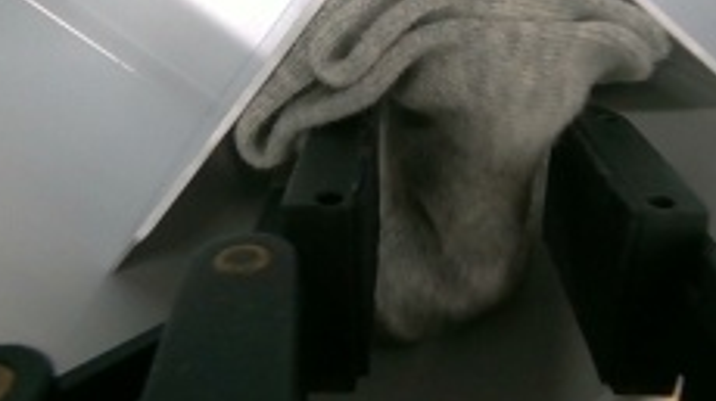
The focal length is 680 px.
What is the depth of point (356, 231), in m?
0.077
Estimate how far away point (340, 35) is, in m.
0.093
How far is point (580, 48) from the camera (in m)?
0.085
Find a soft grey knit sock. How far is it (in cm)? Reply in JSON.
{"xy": [452, 38], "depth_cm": 8.6}
